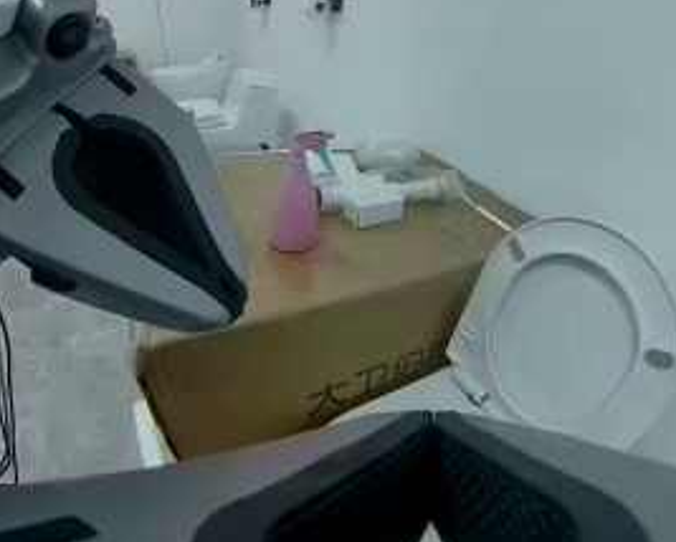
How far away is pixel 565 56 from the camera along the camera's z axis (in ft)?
2.111

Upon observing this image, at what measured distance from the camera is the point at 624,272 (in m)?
0.419

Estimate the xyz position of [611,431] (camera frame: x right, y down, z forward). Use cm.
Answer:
(37.9, 24.8, 44.7)

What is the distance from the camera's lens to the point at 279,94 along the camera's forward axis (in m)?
2.252

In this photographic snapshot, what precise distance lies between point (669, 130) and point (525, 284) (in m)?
0.404

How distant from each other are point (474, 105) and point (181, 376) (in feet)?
2.992

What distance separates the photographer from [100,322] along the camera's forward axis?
4.400 feet

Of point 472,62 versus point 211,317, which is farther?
point 472,62

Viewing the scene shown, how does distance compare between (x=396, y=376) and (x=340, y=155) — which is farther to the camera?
(x=340, y=155)

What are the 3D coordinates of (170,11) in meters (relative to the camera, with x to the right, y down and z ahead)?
(-1.574, -2.186, 2.925)

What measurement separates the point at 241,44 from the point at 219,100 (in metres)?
0.537

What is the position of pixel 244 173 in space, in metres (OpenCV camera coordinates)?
(-0.225, -0.224, 0.899)

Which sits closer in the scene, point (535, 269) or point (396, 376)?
point (535, 269)

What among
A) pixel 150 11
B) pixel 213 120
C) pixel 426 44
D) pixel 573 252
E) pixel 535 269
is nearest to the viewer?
pixel 573 252

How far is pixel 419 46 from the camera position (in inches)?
42.25

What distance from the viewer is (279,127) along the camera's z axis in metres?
2.084

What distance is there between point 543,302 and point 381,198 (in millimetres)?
378

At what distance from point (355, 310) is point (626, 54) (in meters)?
0.701

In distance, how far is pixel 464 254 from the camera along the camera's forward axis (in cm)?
68.7

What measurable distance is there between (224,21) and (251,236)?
11.057 feet

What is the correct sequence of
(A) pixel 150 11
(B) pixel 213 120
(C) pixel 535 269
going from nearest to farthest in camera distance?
(C) pixel 535 269 → (B) pixel 213 120 → (A) pixel 150 11

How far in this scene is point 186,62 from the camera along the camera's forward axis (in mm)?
3214

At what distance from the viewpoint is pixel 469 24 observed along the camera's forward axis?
86.4cm
